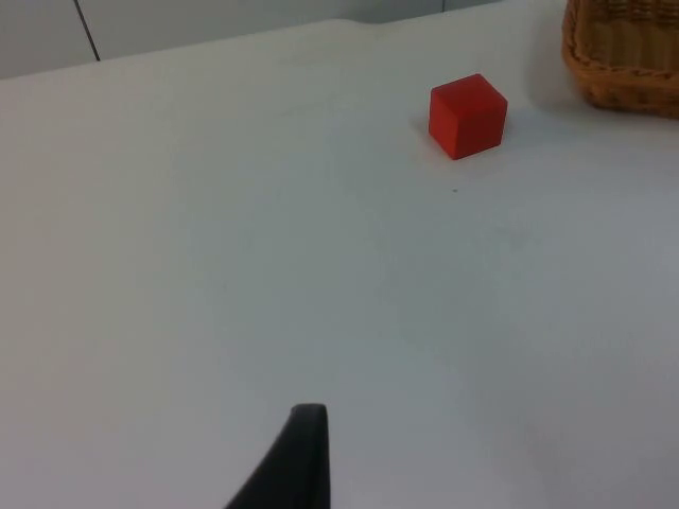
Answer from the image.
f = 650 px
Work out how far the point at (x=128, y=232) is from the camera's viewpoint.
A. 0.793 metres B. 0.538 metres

B. 0.538 metres

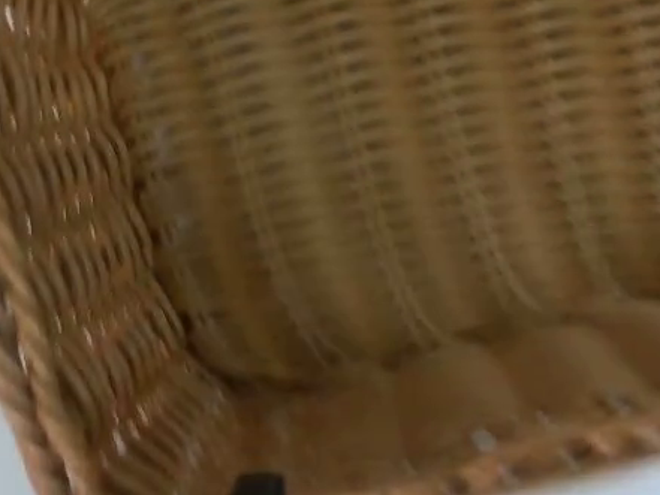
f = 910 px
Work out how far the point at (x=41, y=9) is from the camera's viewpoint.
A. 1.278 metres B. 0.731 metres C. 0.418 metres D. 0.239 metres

D. 0.239 metres

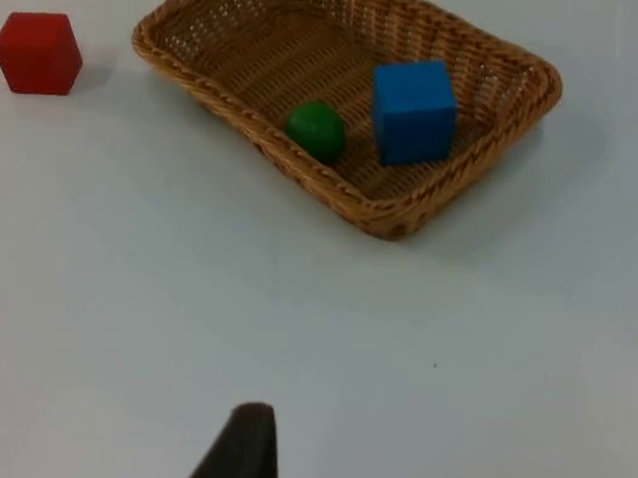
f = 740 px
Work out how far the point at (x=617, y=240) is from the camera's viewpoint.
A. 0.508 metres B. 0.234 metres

A. 0.508 metres

